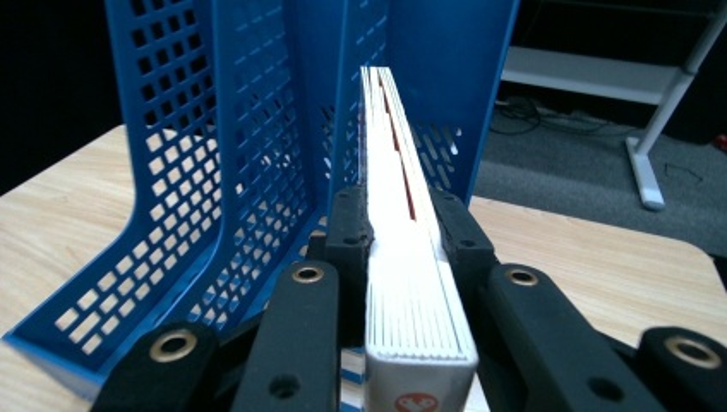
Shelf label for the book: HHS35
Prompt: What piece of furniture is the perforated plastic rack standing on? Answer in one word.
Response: Table

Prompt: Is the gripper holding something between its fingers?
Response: Yes, it is

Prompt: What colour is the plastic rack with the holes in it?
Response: Blue

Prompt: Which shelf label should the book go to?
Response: HHS35

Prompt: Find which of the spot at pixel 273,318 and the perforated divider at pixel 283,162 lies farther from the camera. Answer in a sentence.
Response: I think the perforated divider at pixel 283,162.

